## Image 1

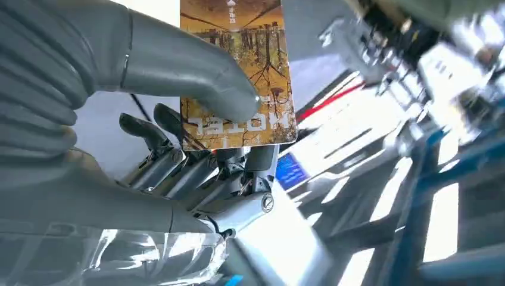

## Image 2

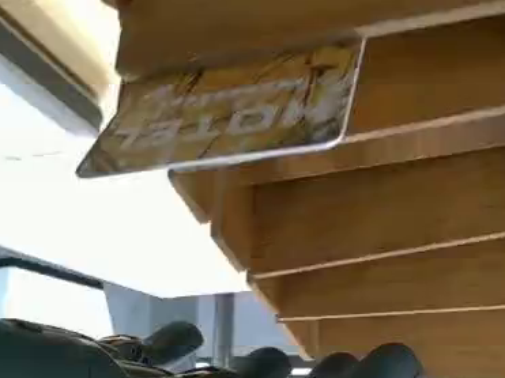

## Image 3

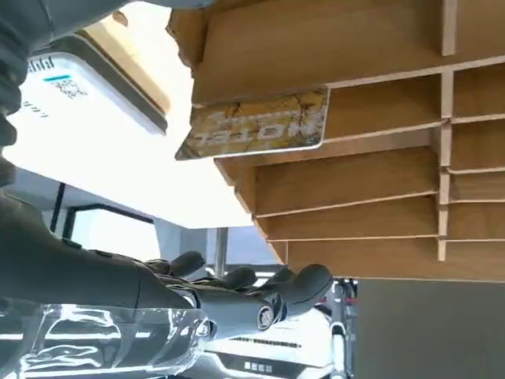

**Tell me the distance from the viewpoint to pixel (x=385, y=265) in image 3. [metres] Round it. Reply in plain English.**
Pixel (x=385, y=265) in image 3 is at a depth of 0.2 m.

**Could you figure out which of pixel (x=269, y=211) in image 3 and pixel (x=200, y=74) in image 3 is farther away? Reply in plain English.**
From the camera's viewpoint, the farther of pixel (x=269, y=211) in image 3 and pixel (x=200, y=74) in image 3 is pixel (x=269, y=211) in image 3.

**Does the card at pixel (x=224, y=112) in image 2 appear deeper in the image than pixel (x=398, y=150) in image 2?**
no

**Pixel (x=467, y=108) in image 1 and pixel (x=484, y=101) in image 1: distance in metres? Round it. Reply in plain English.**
The actual distance between pixel (x=467, y=108) in image 1 and pixel (x=484, y=101) in image 1 is close to 0.1 m.

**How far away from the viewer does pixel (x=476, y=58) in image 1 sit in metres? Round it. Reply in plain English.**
Pixel (x=476, y=58) in image 1 appears at a camera distance of 1.8 m.

